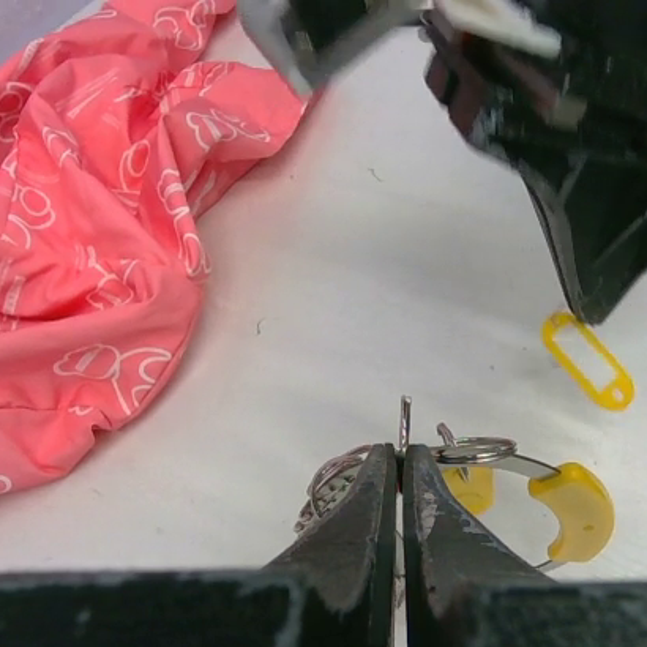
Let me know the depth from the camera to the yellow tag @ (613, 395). 30.6 cm.
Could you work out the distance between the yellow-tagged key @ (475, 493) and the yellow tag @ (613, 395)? 15.1 cm.
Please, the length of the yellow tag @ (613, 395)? 6.3 cm.
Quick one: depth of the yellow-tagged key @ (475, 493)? 18.1 cm.
